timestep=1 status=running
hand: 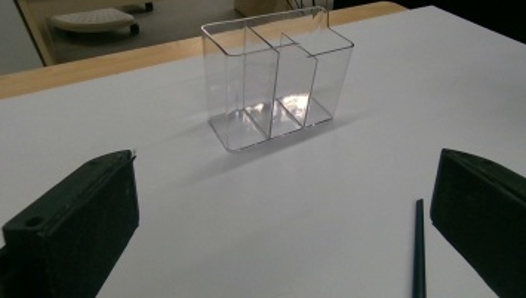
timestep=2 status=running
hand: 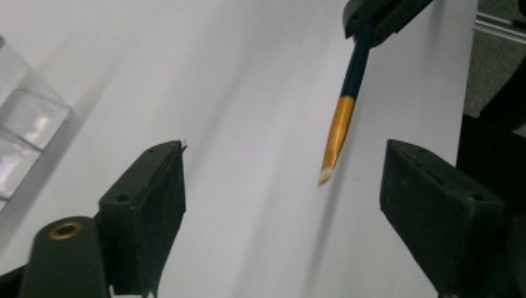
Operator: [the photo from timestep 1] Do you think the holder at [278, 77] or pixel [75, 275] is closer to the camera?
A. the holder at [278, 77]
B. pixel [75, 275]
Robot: B
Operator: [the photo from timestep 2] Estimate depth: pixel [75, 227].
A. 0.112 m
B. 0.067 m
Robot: B
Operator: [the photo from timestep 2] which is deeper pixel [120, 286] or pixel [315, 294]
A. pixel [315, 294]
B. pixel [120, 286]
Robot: A
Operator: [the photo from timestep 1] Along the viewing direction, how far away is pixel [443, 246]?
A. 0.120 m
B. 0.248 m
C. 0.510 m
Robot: B
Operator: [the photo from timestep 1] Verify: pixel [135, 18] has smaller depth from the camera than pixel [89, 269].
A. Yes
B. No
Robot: B
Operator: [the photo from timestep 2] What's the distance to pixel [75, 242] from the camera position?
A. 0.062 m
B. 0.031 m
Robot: A
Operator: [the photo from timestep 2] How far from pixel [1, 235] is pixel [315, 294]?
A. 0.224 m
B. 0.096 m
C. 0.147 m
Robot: A
